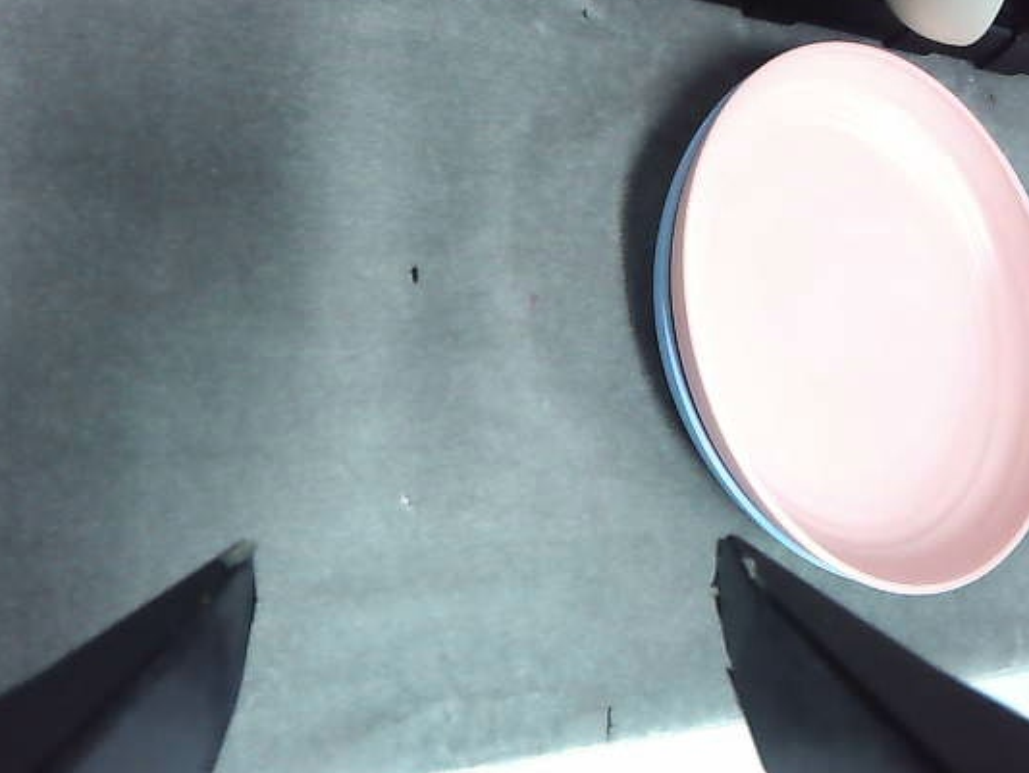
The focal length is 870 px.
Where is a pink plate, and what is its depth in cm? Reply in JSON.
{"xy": [870, 328], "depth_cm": 34.9}
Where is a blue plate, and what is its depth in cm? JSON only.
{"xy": [663, 319], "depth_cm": 29.0}
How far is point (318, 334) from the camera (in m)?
0.27
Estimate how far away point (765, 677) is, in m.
0.10
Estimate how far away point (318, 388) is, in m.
0.26
